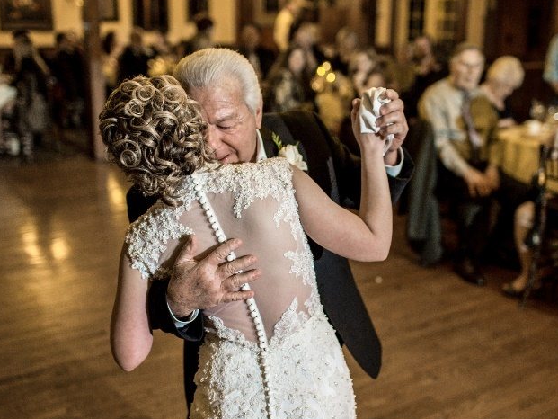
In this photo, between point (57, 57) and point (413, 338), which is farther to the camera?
point (57, 57)

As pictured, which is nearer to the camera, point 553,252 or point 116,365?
point 116,365

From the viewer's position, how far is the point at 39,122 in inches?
299

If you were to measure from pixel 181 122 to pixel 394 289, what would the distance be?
114 inches

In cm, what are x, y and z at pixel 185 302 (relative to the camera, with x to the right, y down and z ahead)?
(-16, 16, 119)

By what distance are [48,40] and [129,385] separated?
10.4 metres

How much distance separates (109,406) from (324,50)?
270 inches

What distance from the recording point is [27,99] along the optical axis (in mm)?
7431

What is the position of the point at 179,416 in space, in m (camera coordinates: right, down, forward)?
(-0.38, 0.79, 2.58)

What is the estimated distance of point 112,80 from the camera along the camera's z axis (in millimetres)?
9989

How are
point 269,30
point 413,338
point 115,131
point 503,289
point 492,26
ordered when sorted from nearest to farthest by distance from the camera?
point 115,131 → point 413,338 → point 503,289 → point 492,26 → point 269,30

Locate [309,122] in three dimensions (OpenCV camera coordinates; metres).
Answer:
(0.09, -0.24, 1.87)

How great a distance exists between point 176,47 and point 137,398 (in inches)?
359

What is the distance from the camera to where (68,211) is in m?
5.43

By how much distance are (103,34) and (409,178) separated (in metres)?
11.7

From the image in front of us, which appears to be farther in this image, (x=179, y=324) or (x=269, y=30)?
(x=269, y=30)

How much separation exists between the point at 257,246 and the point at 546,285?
3146 mm

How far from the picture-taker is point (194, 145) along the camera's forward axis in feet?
3.71

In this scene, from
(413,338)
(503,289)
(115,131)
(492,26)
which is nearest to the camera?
(115,131)

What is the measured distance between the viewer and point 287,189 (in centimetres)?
122

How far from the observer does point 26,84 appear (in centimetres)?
747

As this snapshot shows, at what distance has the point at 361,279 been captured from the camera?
13.1 feet

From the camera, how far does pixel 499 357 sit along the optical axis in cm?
302
